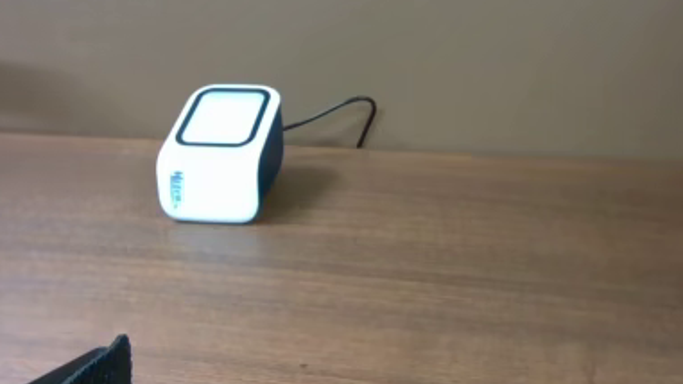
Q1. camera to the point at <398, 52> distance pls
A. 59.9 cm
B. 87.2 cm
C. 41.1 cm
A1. A. 59.9 cm

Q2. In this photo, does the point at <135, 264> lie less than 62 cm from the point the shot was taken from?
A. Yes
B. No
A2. A. Yes

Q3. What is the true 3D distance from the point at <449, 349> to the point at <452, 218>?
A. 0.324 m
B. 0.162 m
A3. B. 0.162 m

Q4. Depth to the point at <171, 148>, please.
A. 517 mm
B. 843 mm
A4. A. 517 mm

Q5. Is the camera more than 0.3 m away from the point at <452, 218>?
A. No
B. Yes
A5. B. Yes

